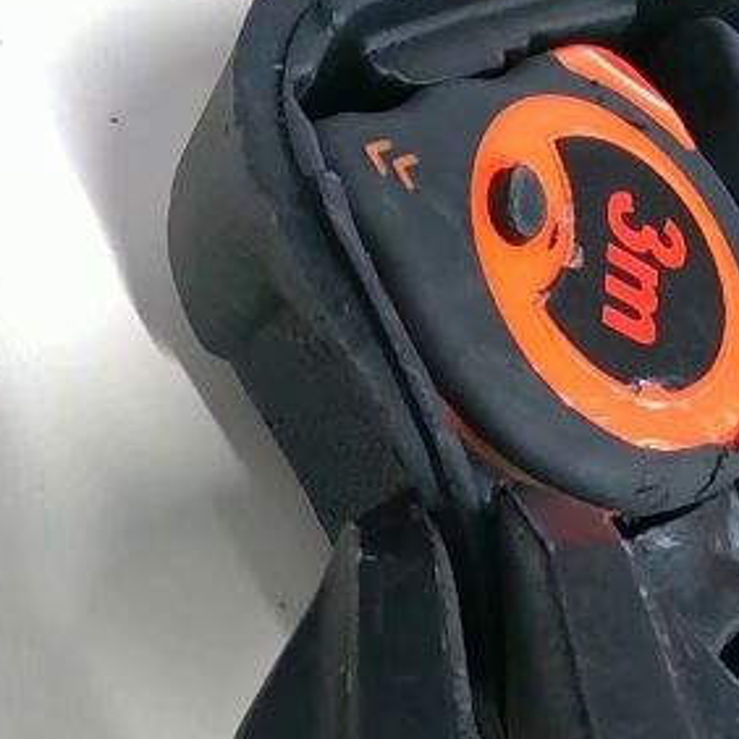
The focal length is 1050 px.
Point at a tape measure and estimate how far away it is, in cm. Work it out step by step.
Pixel: (564, 255)
Edges: (472, 83), (695, 499)
Span in pixels = √((695 - 472)² + (499 - 83)²) = 472 px
Actual span ≈ 5.1 cm
Distance = focal length × actual span / span in pixels = 1050 × 5.1 / 472 = 11.3 cm
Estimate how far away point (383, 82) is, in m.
0.109
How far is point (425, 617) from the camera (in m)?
0.076
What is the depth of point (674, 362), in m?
0.113
